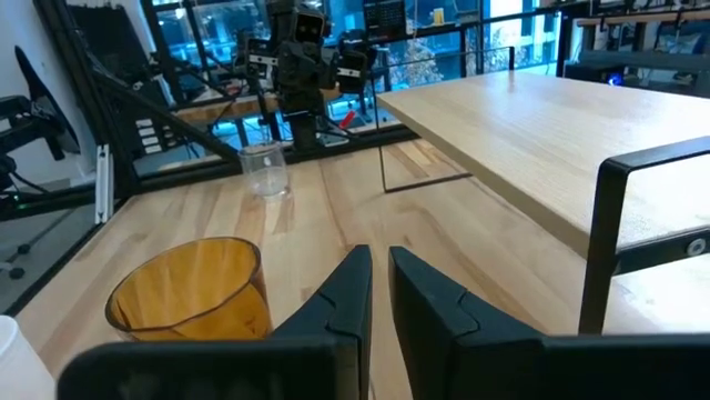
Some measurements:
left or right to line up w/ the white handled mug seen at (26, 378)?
My answer: left.
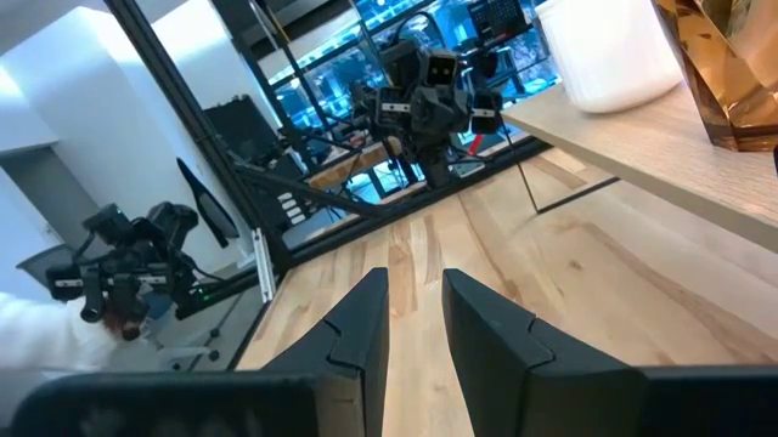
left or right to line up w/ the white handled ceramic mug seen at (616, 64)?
My answer: right.
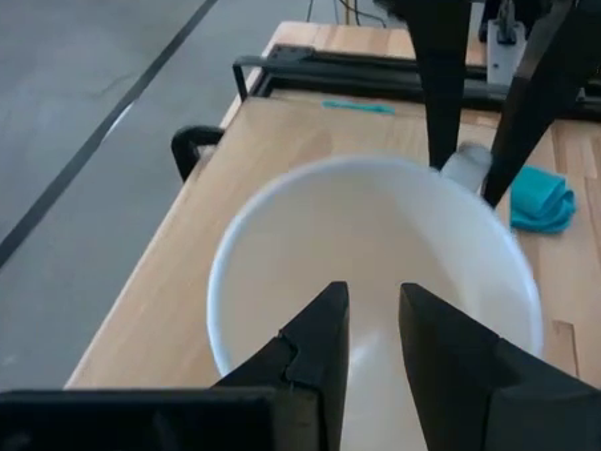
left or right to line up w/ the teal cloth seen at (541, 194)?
My answer: right.
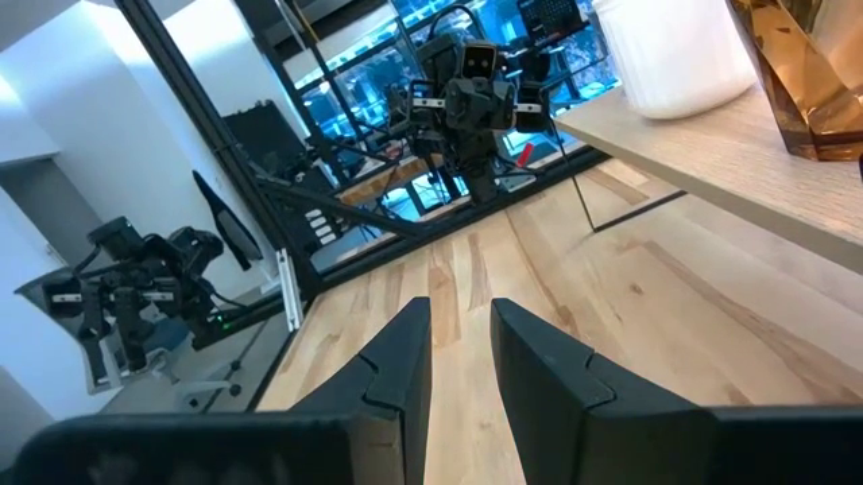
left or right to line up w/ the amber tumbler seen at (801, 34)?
My answer: right.
